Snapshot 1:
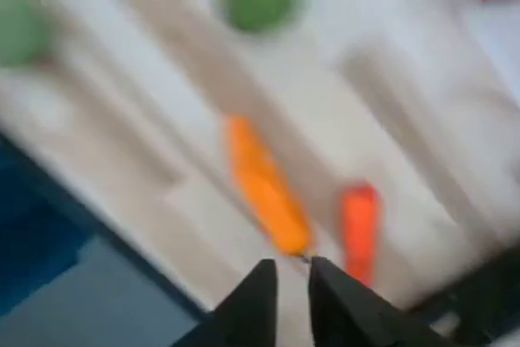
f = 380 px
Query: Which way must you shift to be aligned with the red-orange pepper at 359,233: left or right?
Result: right
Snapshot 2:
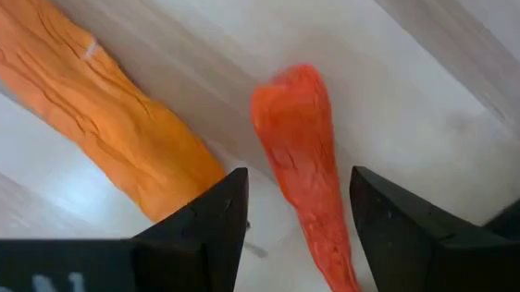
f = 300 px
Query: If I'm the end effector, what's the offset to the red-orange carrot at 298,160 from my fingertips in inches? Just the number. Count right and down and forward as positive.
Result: 0.0, 0.0, 0.6
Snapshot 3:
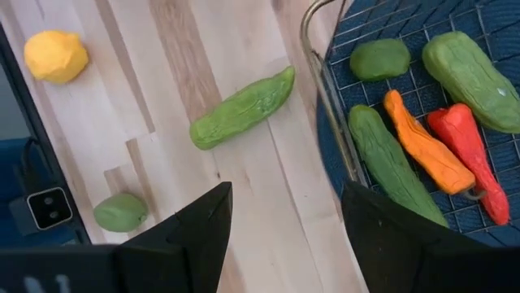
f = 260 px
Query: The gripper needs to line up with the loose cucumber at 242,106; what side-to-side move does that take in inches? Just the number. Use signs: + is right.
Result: -1.3
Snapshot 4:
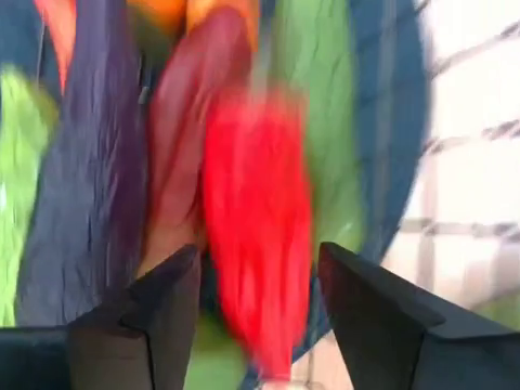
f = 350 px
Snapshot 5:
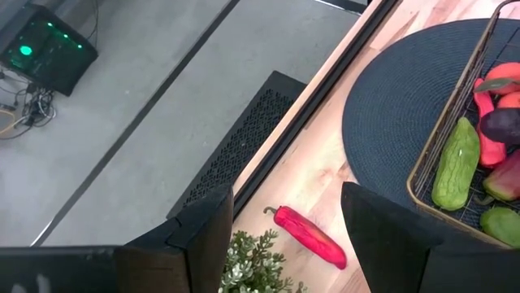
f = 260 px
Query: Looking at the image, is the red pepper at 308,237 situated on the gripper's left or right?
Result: right
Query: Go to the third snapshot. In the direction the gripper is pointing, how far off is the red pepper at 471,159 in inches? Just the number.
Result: 5.5
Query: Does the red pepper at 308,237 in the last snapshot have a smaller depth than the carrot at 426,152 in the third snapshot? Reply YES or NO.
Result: NO.
